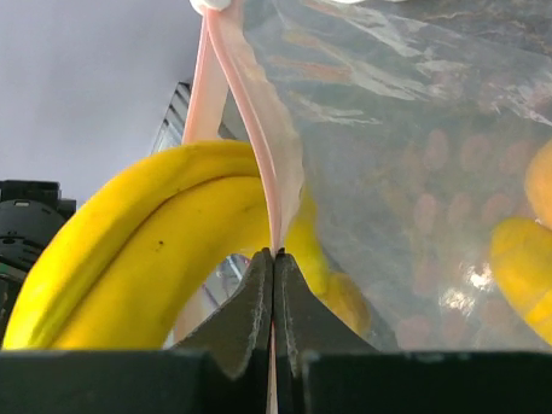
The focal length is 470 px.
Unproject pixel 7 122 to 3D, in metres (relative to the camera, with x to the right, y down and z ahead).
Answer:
(-0.401, -0.126, 0.703)

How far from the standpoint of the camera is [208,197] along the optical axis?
16.5 cm

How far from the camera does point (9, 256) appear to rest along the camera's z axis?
234 mm

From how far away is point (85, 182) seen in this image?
2.797 feet

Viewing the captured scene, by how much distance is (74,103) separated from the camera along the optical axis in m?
0.739

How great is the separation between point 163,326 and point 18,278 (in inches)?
3.61

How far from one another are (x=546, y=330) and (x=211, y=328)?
0.318m

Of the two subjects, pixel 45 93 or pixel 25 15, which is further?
pixel 45 93

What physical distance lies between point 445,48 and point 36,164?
0.653 metres

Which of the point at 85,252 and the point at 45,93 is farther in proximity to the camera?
the point at 45,93

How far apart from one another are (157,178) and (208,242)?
0.090ft

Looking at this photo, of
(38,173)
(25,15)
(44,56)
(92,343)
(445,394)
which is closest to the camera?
(445,394)

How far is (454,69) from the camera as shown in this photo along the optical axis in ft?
1.360

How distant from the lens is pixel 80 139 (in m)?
0.787

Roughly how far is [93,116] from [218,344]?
77.1cm

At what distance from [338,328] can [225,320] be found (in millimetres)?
22

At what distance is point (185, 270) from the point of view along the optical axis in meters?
0.151

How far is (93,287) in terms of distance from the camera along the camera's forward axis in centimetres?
13.8

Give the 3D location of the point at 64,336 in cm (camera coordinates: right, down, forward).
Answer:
(-5.8, 3.5, 12.9)

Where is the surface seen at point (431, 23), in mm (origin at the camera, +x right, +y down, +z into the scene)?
(151, -178, 450)

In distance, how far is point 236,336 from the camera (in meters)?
0.083

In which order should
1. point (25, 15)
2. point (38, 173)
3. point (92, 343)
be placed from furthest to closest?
1. point (38, 173)
2. point (25, 15)
3. point (92, 343)

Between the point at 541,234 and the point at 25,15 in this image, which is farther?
the point at 25,15
